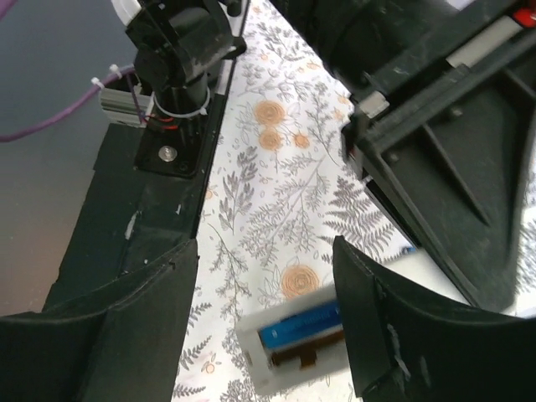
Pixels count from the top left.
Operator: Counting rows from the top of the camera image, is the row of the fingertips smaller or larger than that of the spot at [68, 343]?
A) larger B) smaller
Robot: B)
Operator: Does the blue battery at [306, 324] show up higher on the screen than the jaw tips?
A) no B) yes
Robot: A)
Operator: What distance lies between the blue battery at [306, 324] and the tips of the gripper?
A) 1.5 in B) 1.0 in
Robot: A)
